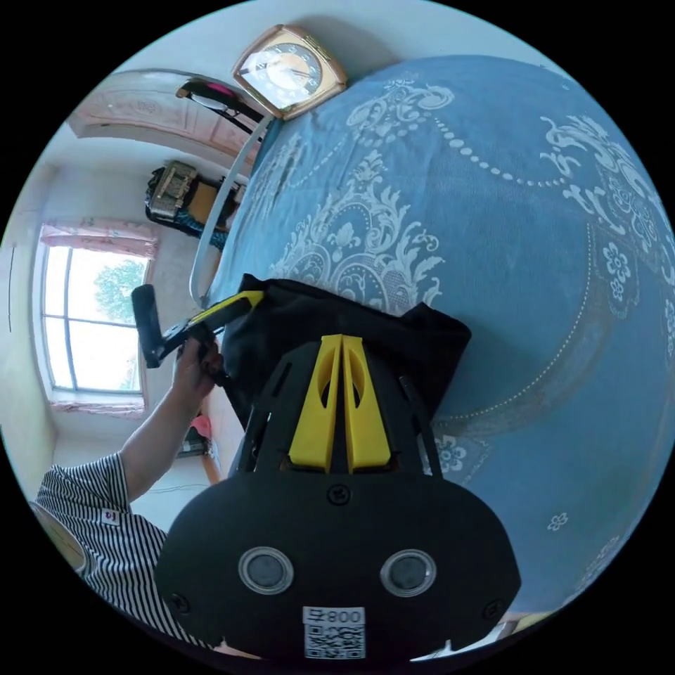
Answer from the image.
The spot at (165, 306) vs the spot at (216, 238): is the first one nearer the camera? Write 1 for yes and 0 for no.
0
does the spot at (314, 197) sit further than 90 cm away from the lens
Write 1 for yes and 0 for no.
0
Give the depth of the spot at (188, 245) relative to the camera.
274 cm
